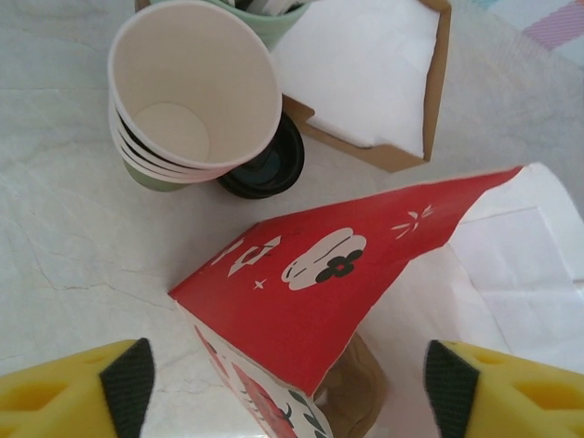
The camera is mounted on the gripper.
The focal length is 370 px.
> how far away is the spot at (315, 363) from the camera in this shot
12 centimetres
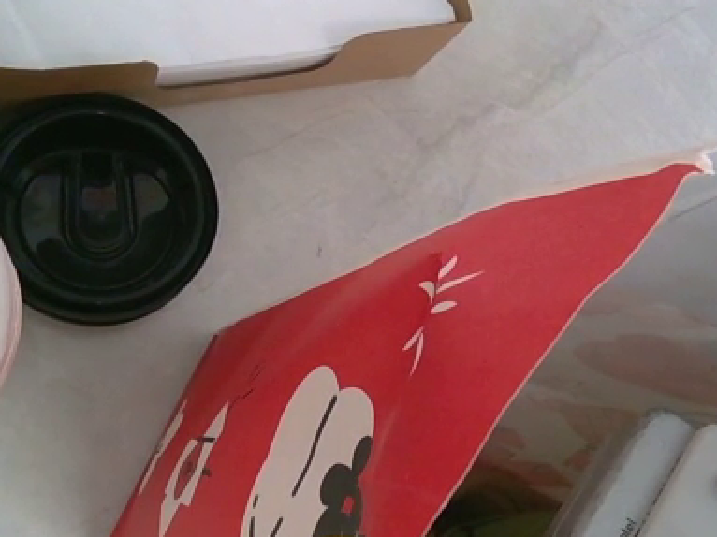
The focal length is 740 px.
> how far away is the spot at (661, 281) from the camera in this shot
15 centimetres
